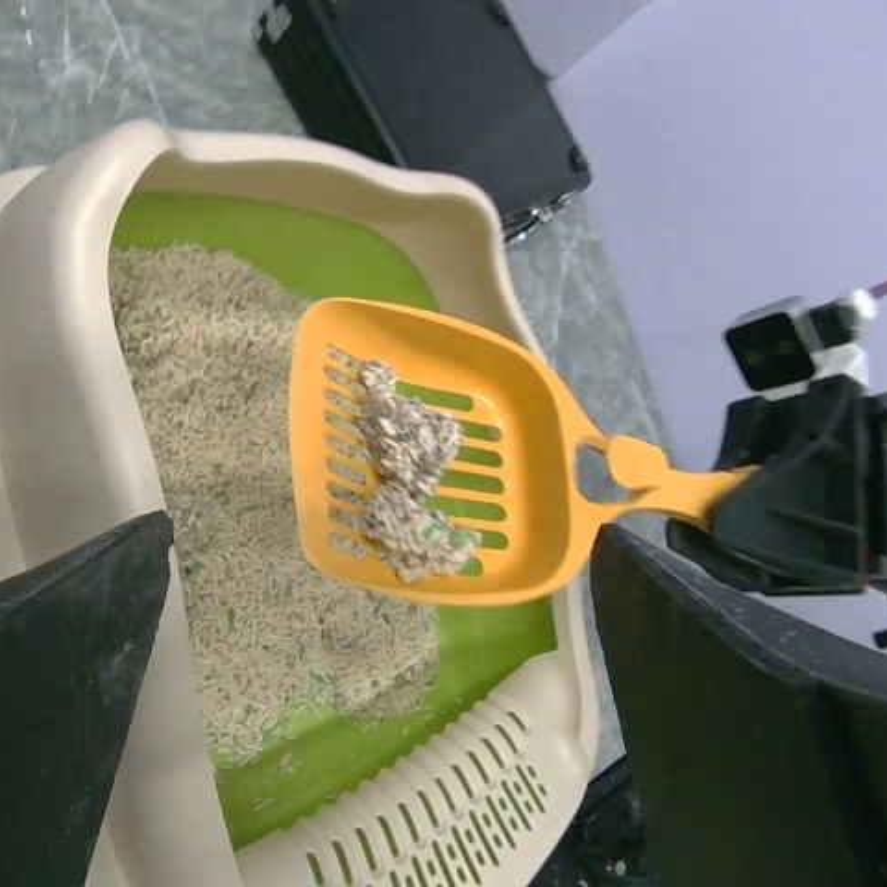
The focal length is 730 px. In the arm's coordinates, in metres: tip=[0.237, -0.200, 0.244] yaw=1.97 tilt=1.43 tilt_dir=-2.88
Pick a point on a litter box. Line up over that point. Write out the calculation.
Litter box: pixel (457, 793)
Going straight down, the gripper lands at: (25, 678)
Offset right in the picture ≈ 0.166 m
Offset up in the picture ≈ -0.039 m
Picture right, in the arm's axes = (cos(yaw), sin(yaw)) = (cos(1.97), sin(1.97)) = (-0.389, 0.921)
Picture up, in the arm's axes = (-sin(yaw), cos(yaw)) = (-0.921, -0.389)
Move = offset right × picture right + offset up × picture up = 0.166 × (-0.389, 0.921) + (-0.039) × (-0.921, -0.389) = (-0.029, 0.168) m
Goal = tip + move = (0.237, -0.200) + (-0.029, 0.168) = (0.208, -0.032) m
Length of the move = √((-0.029)² + 0.168²) = 0.170 m
Already lined up (within 0.02 m)? 0.170 ≥ 0.02, so no
